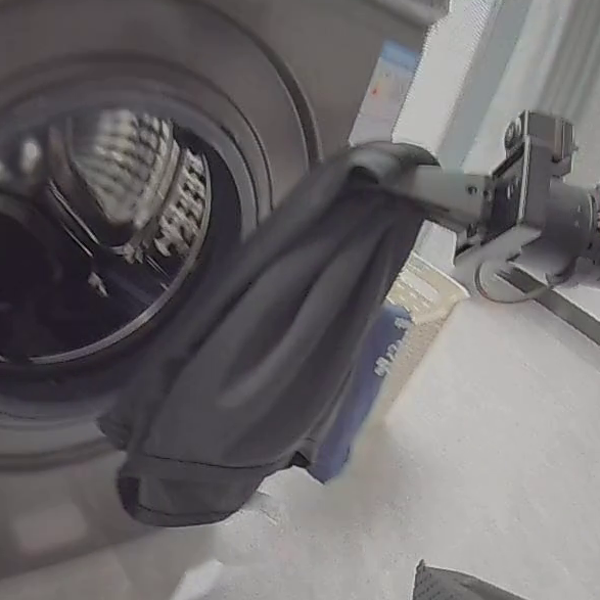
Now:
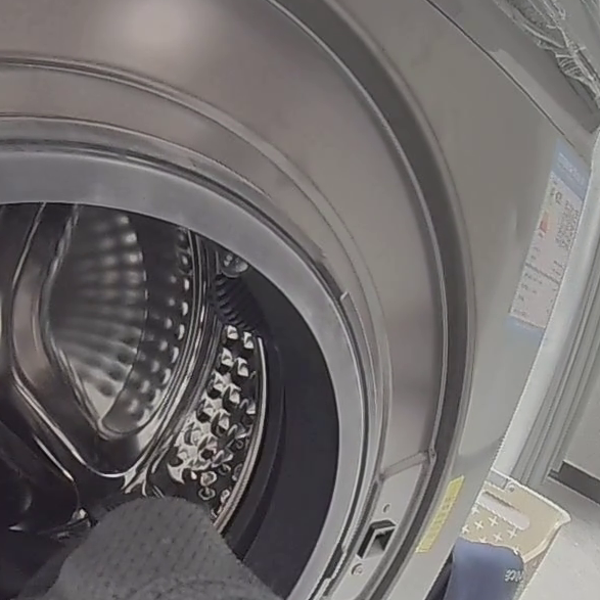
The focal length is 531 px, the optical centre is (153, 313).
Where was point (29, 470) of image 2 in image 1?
[58, 249]
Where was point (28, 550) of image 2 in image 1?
[70, 296]
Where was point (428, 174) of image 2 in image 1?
[282, 76]
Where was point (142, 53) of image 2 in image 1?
[135, 48]
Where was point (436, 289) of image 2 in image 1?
[293, 133]
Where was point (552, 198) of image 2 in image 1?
[382, 76]
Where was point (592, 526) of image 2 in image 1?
[527, 320]
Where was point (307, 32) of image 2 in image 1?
[211, 23]
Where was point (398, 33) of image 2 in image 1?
[261, 13]
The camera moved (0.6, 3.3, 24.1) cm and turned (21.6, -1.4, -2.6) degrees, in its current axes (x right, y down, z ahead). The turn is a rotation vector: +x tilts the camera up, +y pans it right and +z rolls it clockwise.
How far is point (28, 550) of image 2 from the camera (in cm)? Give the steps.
Match in image 1: (70, 296)
Lens distortion: too large to triangulate
Depth ≈ 40.6 cm
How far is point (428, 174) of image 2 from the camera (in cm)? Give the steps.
Match in image 1: (282, 76)
Lens distortion: too large to triangulate
Depth ≈ 20.6 cm
